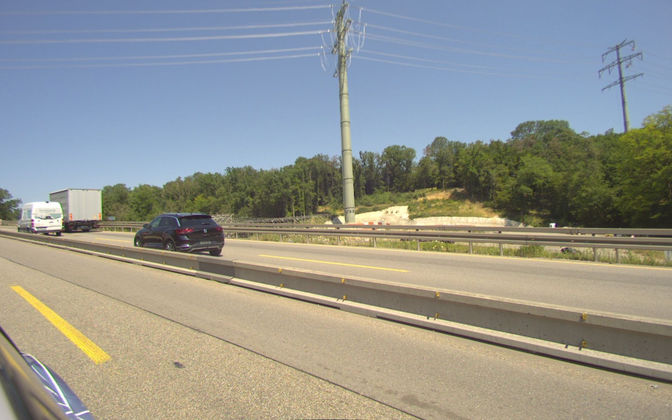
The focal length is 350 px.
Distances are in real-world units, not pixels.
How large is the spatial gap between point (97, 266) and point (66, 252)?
21.6 feet

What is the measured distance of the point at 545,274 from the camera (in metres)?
7.75

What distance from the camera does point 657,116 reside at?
68811 mm

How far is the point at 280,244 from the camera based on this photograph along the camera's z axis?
54.3ft

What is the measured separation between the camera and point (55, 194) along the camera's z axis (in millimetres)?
33344

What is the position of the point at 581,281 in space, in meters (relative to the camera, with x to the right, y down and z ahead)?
(4.92, 1.39, 6.84)

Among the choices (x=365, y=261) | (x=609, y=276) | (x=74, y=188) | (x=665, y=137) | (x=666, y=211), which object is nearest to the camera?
(x=609, y=276)

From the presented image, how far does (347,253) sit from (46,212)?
965 inches

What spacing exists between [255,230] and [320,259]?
938 cm

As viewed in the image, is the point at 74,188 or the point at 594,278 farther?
the point at 74,188

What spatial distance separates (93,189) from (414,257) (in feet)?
102

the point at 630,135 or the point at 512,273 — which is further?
the point at 630,135

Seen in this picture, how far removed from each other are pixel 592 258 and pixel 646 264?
4.74 ft

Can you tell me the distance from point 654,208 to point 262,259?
90747mm

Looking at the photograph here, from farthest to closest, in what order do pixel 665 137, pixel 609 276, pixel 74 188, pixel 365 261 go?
pixel 665 137 > pixel 74 188 > pixel 365 261 > pixel 609 276

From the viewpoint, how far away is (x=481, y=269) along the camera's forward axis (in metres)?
8.39

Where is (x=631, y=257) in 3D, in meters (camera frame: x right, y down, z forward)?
(8.47, 1.32, 9.85)

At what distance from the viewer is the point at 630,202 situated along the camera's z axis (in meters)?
68.4

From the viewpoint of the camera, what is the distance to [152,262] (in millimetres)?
10066

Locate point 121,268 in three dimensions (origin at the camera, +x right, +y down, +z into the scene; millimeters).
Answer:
(-6069, 1682, 10152)

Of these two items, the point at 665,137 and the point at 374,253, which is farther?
the point at 665,137

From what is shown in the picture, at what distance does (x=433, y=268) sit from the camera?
885cm

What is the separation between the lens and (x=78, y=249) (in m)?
14.9
